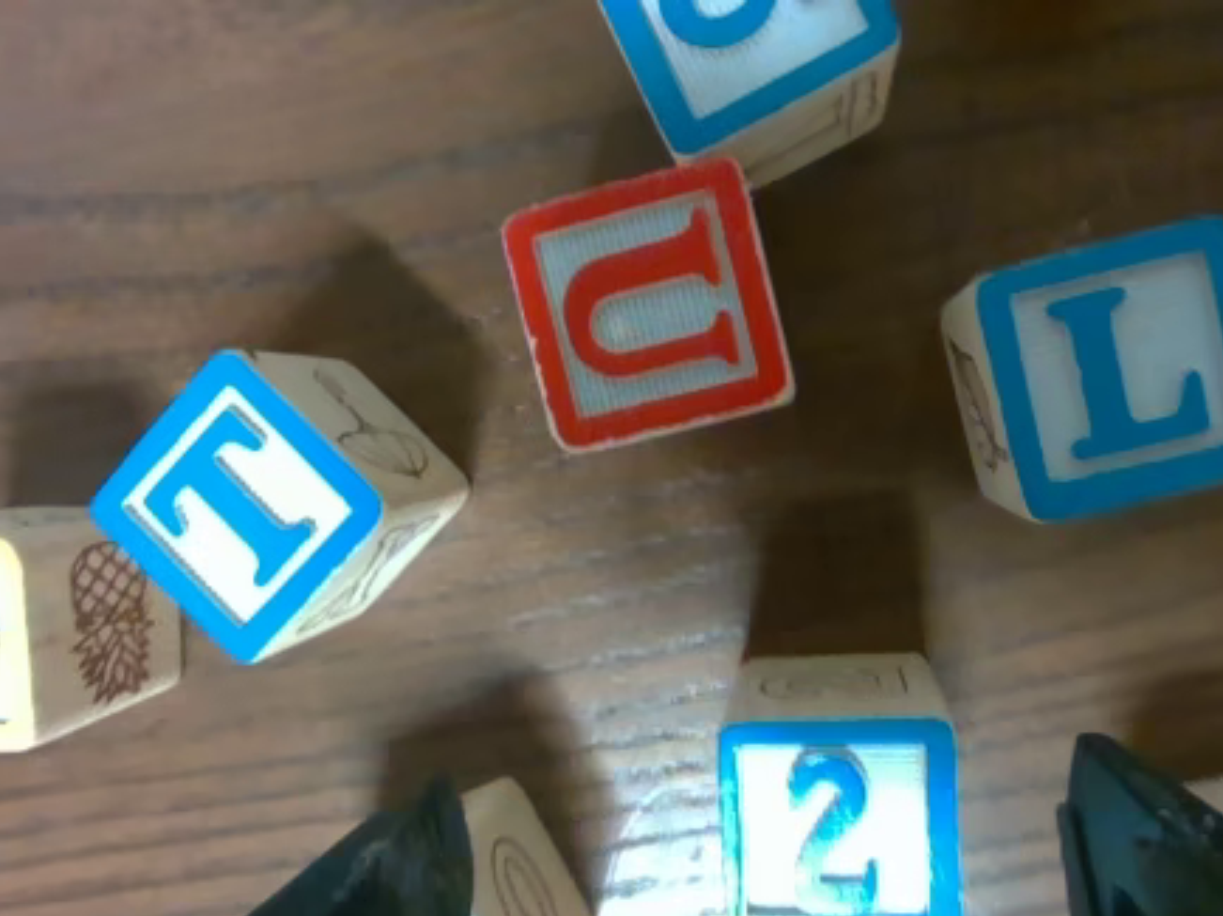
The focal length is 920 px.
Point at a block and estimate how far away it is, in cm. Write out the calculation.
Location: (283, 494)
Edge pixels: (176, 597), (379, 394)
Apparent size = sqrt((379 - 176)^2 + (597 - 394)^2) = 287 px
Physical size: about 3.9 cm
Distance = focal length * physical size / apparent size = 920 * 3.9 / 287 = 12.5 cm
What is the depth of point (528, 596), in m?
0.146
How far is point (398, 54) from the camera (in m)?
0.140
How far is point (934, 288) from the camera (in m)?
0.138
